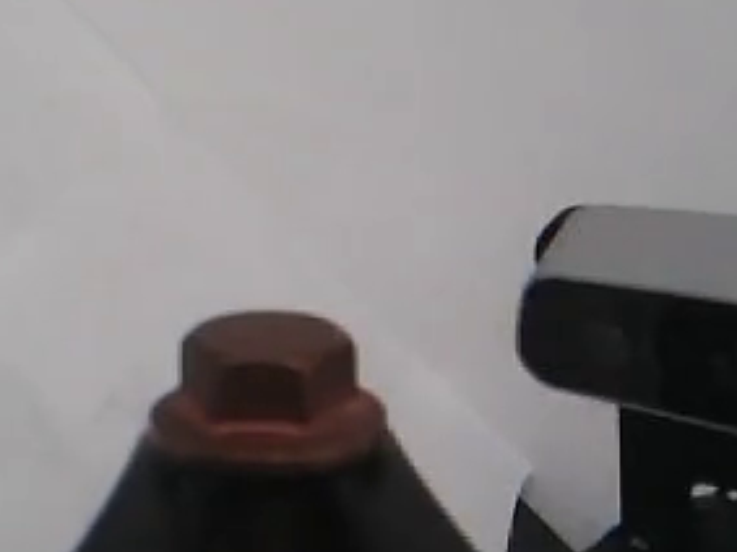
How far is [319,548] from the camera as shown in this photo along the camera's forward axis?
10.5 cm

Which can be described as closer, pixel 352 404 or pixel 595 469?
pixel 352 404

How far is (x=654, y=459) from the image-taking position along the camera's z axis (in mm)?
222

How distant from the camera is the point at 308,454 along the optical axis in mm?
104

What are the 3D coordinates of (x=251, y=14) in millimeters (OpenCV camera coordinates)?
(-55, -123, 595)

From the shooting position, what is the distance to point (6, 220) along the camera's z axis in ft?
1.717

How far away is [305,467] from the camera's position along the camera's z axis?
0.340 ft

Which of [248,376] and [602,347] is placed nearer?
[248,376]

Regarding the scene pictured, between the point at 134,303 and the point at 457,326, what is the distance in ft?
0.554

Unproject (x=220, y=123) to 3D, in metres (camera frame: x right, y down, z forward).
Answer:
(-0.073, -0.075, 0.625)

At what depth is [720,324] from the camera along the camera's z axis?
0.199 meters

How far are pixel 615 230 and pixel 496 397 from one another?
43.4 centimetres

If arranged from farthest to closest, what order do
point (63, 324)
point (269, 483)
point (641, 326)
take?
1. point (63, 324)
2. point (641, 326)
3. point (269, 483)

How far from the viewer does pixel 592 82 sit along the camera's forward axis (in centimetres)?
56.1

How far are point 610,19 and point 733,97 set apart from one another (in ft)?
0.194

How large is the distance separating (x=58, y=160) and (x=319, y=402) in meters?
0.485

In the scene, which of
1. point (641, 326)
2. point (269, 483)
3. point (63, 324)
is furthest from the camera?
point (63, 324)

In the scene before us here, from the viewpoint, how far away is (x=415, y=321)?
0.642 meters

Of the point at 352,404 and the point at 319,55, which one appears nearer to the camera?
the point at 352,404

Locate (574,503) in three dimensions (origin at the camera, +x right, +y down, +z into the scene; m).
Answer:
(0.100, 0.111, 0.660)

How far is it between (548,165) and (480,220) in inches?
1.70

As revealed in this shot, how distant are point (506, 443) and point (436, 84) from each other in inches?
7.43

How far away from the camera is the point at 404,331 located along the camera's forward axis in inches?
25.45
